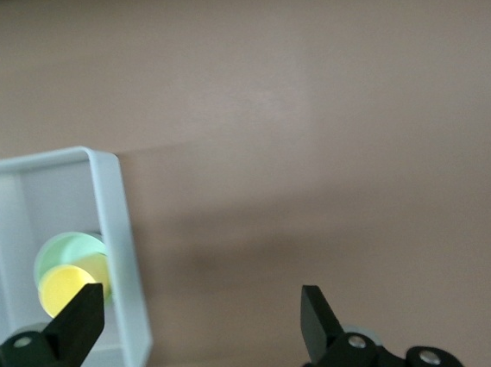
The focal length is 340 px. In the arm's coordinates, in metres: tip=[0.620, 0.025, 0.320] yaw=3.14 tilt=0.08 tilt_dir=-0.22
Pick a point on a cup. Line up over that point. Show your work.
Cup: at (67, 288)
Going straight down, the gripper lands at: (235, 189)
Gap right in the picture: about -0.213 m
Gap up in the picture: about -0.110 m
Picture right, in the arm's axes = (cos(yaw), sin(yaw)) = (cos(3.14), sin(3.14)) = (-1.000, 0.002)
Picture up, in the arm's axes = (-sin(yaw), cos(yaw)) = (-0.002, -1.000)
Move = gap right * picture right + gap up * picture up = -0.213 * (-1.000, 0.002) + (-0.110) * (-0.002, -1.000) = (0.213, 0.110) m
Goal = tip + move = (0.620, 0.025) + (0.213, 0.110) = (0.833, 0.135) m
Distance to move = sqrt(0.213^2 + 0.110^2) = 0.240 m
Lined up to begin with (within 0.02 m)? 0.240 >= 0.02, so no
